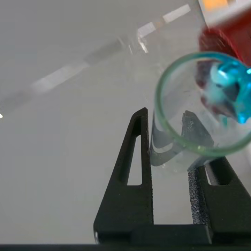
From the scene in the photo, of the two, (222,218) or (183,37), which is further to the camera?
(183,37)

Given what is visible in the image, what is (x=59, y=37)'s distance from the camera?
36.6cm

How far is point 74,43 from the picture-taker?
372 mm

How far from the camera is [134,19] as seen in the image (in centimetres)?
37.2

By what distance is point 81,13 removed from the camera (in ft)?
1.176

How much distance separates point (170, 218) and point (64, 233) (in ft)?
0.821

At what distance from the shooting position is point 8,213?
465 mm

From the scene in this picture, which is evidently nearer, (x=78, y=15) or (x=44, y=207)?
(x=78, y=15)

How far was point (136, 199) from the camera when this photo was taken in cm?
7.7

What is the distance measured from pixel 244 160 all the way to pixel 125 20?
0.415 meters

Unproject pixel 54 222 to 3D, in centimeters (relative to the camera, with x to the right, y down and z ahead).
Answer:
(-14.9, 20.6, 49.0)

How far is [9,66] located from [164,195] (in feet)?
1.324

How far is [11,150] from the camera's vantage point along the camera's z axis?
421 mm

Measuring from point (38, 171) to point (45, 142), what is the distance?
0.062 metres

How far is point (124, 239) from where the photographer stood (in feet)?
0.227

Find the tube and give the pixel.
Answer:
(166,134)

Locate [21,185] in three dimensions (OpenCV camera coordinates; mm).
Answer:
(-197, 113, 448)

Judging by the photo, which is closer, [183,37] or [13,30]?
[13,30]
